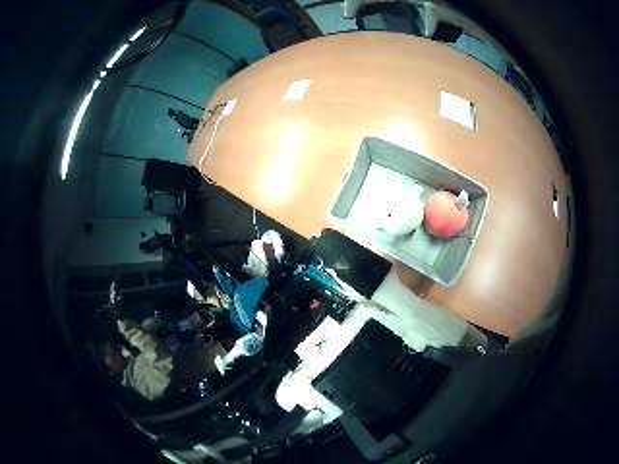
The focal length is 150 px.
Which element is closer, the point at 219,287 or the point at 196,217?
the point at 219,287

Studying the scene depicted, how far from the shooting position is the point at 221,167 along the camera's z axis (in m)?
0.941

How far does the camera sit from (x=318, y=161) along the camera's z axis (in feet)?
1.806

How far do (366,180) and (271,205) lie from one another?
16.83 inches

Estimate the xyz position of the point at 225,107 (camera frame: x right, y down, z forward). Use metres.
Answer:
(-0.829, -1.223, 1.050)

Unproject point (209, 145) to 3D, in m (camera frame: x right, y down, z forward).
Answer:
(-0.947, -0.800, 1.114)

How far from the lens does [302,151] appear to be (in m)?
0.586

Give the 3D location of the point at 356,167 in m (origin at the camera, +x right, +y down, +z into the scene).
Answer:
(0.126, -0.157, 0.344)

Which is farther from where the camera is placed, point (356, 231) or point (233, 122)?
point (233, 122)

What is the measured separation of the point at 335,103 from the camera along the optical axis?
1.665 ft

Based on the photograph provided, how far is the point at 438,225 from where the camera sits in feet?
0.934

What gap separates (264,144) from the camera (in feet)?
2.336

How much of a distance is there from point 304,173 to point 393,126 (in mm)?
391

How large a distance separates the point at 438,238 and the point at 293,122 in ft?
2.541

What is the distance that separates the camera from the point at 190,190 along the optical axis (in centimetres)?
303.6

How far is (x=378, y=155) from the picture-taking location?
0.374 meters

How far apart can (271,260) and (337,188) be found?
0.957 metres

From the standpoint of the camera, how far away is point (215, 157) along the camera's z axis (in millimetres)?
1011

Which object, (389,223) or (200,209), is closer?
(389,223)

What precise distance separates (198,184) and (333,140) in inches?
163.05

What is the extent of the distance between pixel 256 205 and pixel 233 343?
2.551 feet

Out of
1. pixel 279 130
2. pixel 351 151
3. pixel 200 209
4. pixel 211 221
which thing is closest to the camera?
pixel 351 151

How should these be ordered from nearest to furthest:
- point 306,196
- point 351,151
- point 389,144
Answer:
point 389,144 → point 351,151 → point 306,196
